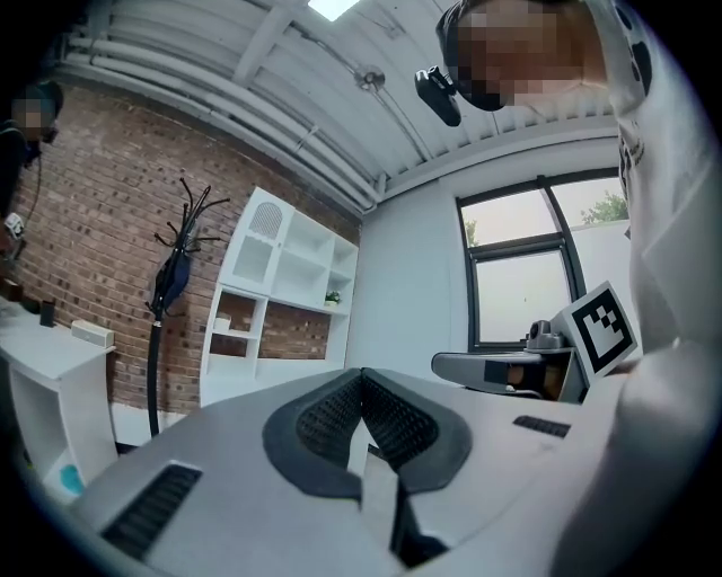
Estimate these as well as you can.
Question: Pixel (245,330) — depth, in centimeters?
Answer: The camera is 109.0 cm from pixel (245,330).

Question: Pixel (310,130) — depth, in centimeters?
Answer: The camera is 119.3 cm from pixel (310,130).

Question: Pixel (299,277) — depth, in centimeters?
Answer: The camera is 141.4 cm from pixel (299,277).

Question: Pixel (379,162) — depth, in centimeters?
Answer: The camera is 176.3 cm from pixel (379,162).

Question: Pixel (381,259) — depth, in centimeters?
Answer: The camera is 183.3 cm from pixel (381,259).

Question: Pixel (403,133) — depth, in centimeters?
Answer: The camera is 137.3 cm from pixel (403,133).

